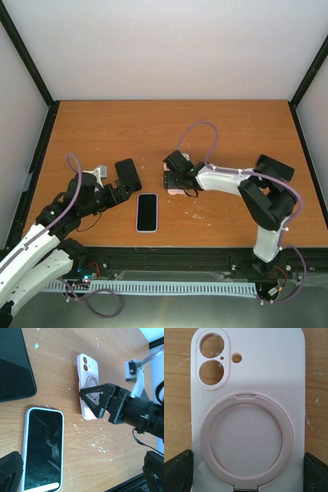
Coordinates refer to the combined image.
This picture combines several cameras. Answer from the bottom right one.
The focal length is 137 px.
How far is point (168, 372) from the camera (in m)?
0.12
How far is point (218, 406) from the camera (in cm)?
8.5
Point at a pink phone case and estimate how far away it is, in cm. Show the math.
Position in the image: (249, 380)
Opposite edges: (191, 411), (305, 411)
Size in the image = 305 - 191 = 114 px
Real size ≈ 7.3 cm
Depth = focal length · real size / size in the image = 137 · 7.3 / 114 = 8.8 cm
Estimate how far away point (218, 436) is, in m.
0.09
